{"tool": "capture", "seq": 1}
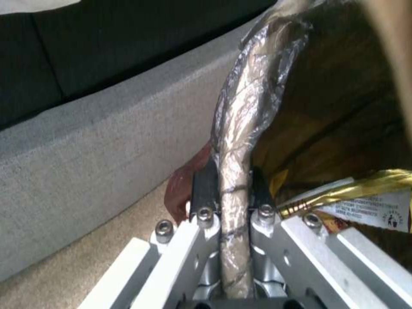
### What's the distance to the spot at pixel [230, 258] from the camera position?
~9.7 cm.

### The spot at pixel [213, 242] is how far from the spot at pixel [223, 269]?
~1.2 cm.

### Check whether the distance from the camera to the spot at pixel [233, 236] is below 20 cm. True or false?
True.

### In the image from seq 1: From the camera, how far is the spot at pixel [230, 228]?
~9.9 cm.

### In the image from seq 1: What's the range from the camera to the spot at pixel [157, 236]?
~9.6 cm.

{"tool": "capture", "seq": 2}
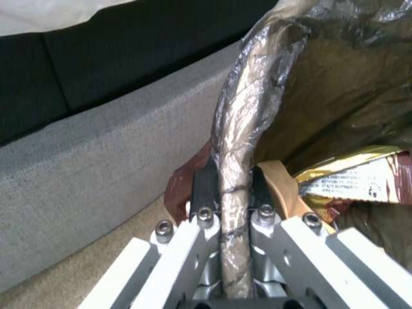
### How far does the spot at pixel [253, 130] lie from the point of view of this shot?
~10.6 cm.

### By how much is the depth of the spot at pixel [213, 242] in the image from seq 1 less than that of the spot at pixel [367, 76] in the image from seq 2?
5.8 cm.

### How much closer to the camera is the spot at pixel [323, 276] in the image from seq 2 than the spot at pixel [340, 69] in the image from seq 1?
8.4 cm.

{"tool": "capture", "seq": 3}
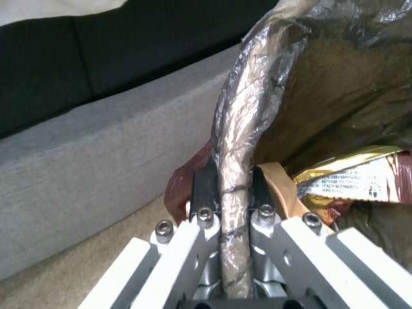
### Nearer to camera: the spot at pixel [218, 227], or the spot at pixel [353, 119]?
The spot at pixel [218, 227].

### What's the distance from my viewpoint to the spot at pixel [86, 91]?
~30.5 cm.

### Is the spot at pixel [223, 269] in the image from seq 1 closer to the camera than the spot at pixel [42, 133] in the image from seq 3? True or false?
True.

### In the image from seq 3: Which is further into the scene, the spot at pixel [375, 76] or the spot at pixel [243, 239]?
The spot at pixel [375, 76].

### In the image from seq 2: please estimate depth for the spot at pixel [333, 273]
~6.5 cm.

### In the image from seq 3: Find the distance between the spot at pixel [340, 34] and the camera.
~12.3 cm.

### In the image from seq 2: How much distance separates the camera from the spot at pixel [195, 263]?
~8.7 cm.

